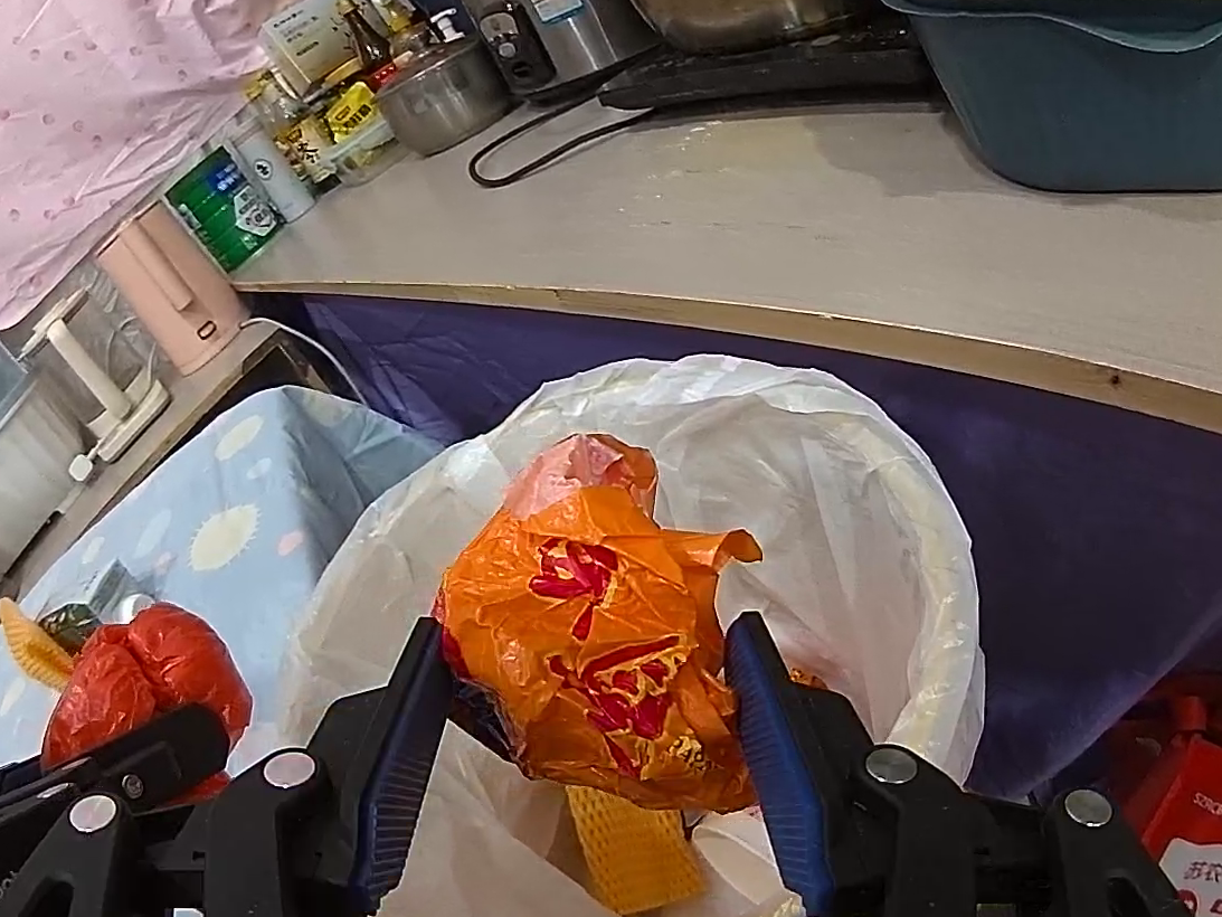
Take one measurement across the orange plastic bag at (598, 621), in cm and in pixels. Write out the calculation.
Real span: about 4.8 cm
Opposite edges: (437, 617), (717, 625)
Span in the image = sqrt((717 - 437)^2 + (625 - 617)^2) = 280 px
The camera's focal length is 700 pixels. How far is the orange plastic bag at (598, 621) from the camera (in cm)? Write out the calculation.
Depth = focal length * real span / span in the image = 700 * 4.8 / 280 = 12.0 cm
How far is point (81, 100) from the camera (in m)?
0.789
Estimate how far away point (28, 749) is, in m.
0.362
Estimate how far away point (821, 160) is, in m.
0.351
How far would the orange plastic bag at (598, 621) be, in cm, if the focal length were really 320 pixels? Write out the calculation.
Depth = focal length * real span / span in the image = 320 * 4.8 / 280 = 5.5 cm
